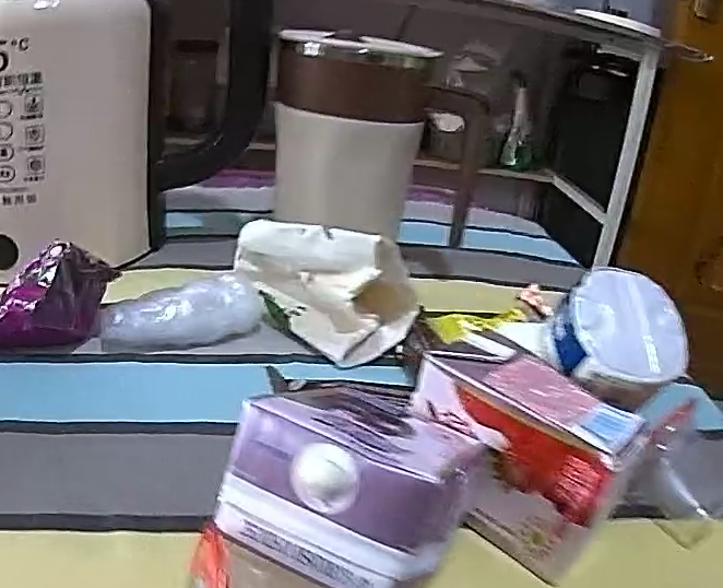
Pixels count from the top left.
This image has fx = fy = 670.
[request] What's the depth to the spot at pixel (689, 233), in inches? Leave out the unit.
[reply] 49.9
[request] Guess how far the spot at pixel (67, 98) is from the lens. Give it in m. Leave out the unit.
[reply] 0.315
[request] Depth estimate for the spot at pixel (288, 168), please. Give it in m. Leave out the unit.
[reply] 0.371
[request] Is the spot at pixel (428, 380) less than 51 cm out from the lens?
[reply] yes
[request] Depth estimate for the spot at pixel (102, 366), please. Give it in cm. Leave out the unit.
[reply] 27.4
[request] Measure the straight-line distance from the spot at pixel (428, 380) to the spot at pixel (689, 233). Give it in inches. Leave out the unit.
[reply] 49.3
